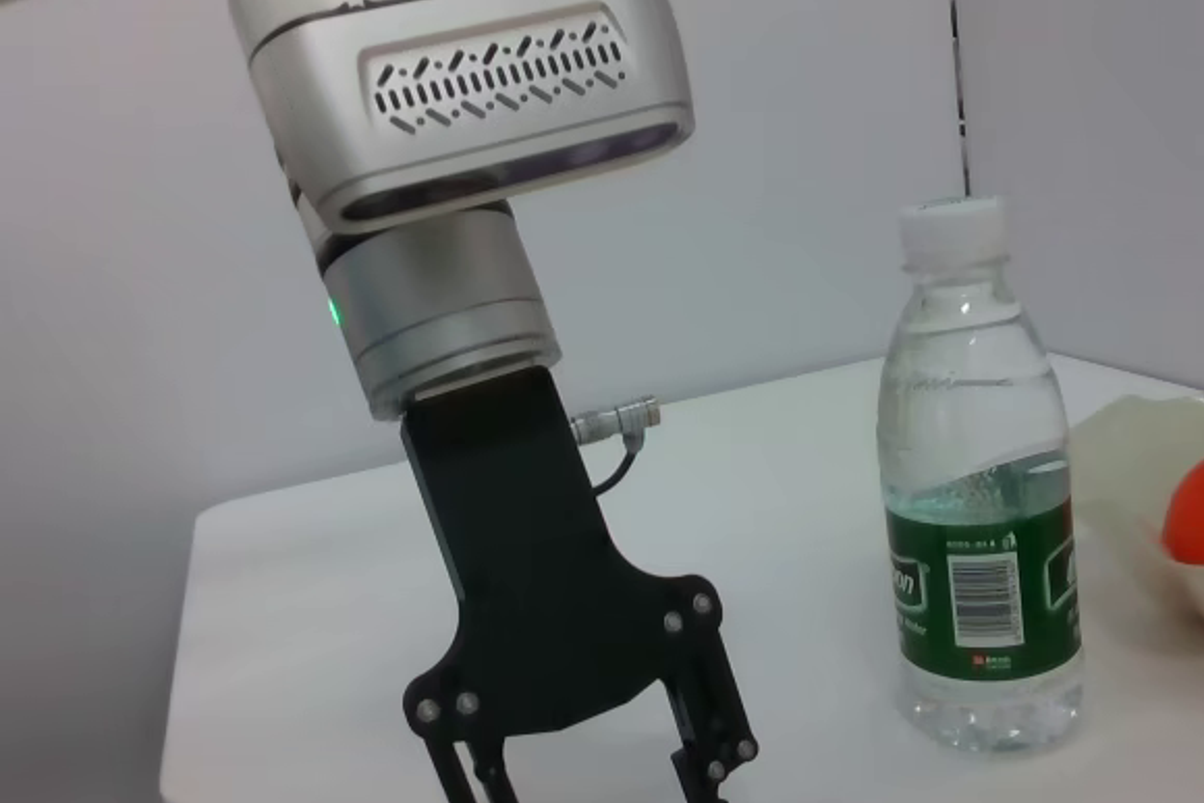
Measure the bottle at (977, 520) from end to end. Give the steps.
Physical size ≈ 17.7 cm
Endpoints: (958, 199), (992, 750)
Size in the image = √((992 − 958)² + (750 − 199)²) = 552 px
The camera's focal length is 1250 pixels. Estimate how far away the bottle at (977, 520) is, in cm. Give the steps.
Depth = focal length × physical size ÷ size in the image = 1250 × 17.7 ÷ 552 = 40.1 cm
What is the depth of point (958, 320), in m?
0.39
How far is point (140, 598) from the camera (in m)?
0.85
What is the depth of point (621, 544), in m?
0.66
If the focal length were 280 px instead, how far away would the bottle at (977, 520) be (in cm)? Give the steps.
Depth = focal length × physical size ÷ size in the image = 280 × 17.7 ÷ 552 = 9.0 cm
